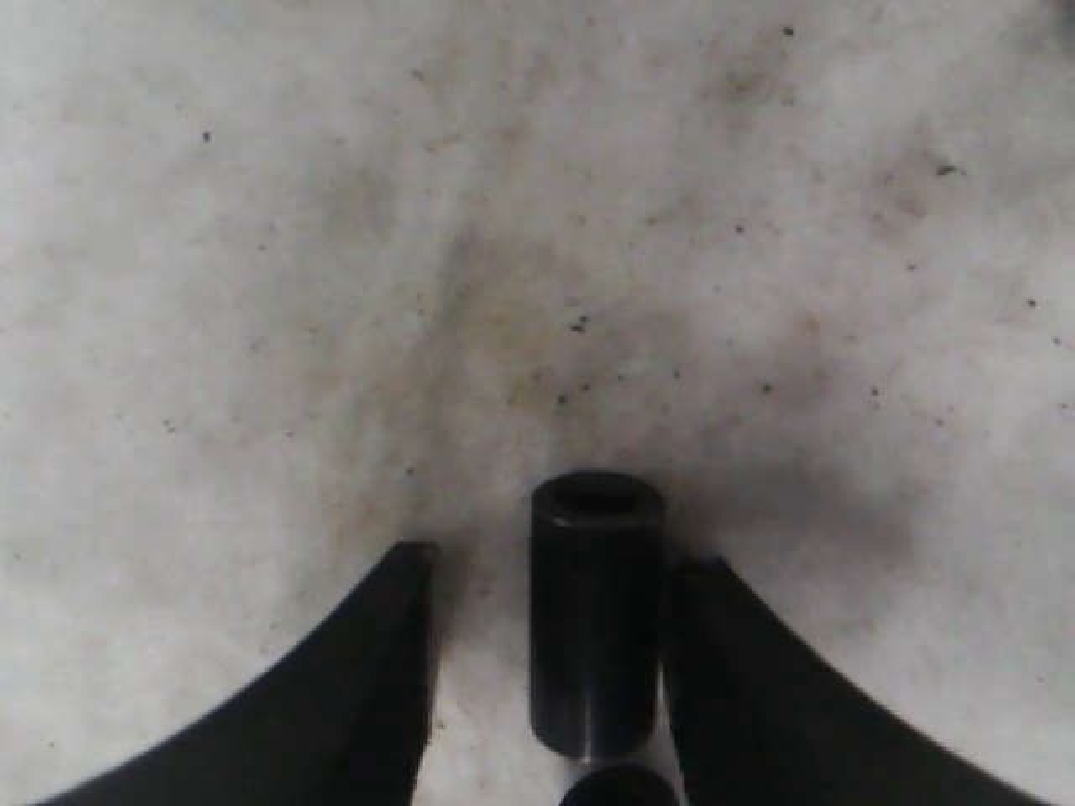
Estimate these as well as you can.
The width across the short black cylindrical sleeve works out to 1.8 centimetres.
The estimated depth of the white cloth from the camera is 11.2 centimetres.
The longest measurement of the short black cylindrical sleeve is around 3.8 centimetres.
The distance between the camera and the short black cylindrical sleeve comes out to 10.7 centimetres.
